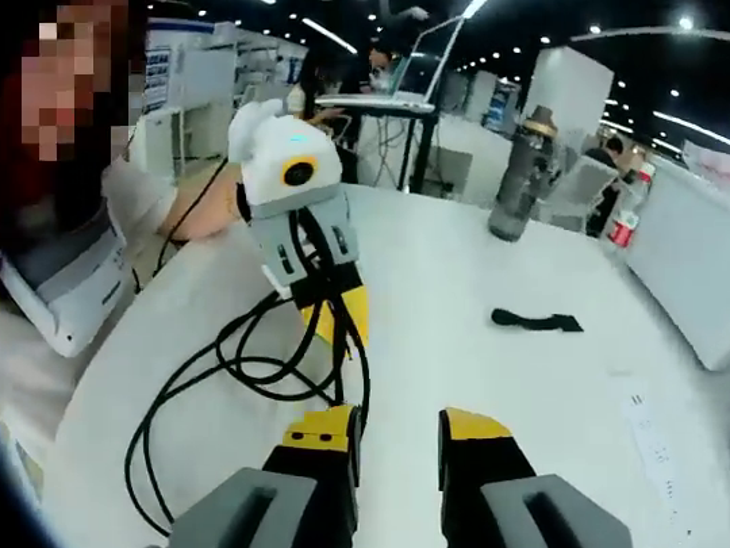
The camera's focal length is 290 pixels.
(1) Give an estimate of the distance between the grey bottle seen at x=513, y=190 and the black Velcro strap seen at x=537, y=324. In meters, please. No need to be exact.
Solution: 0.25 m
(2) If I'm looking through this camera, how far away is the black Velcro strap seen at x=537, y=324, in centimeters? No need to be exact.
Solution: 29 cm
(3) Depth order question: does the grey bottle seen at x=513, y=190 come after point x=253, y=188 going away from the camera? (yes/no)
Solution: yes
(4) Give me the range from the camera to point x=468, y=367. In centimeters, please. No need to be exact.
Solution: 25 cm
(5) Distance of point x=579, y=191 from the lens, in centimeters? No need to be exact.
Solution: 117 cm
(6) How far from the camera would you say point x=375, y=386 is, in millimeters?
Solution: 224 mm
